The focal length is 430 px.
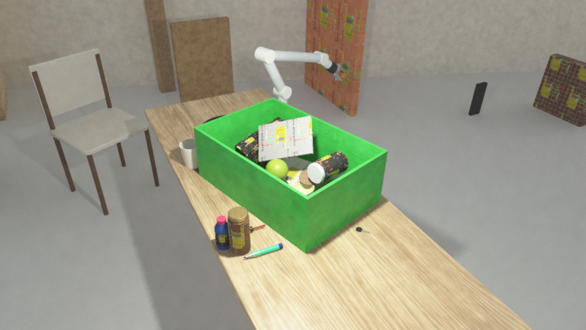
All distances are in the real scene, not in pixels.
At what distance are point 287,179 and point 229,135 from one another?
1.131 feet

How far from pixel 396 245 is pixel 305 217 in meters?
0.341

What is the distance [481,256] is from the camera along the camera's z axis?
238.0 centimetres

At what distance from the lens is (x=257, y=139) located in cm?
163.3

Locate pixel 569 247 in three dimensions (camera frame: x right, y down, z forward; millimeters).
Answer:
(1572, 467, 2450)

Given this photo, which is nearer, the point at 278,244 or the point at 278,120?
the point at 278,244

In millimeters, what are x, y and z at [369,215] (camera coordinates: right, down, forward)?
(276, 182, 1546)

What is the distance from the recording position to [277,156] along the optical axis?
1.527 metres

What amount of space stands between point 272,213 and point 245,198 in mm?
145

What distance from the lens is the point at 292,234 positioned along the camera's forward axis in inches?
54.98

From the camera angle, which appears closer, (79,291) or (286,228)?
(286,228)

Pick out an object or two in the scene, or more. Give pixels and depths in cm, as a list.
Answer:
- jar (327,167): 143.6 cm
- cup (189,154): 172.7 cm
- bottle (222,233): 135.1 cm
- marker (265,251): 137.0 cm

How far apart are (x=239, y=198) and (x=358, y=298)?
571mm

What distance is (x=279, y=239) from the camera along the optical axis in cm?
143.8

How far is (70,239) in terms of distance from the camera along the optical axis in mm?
2445

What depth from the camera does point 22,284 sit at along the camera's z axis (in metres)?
2.173

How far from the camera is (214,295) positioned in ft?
6.991
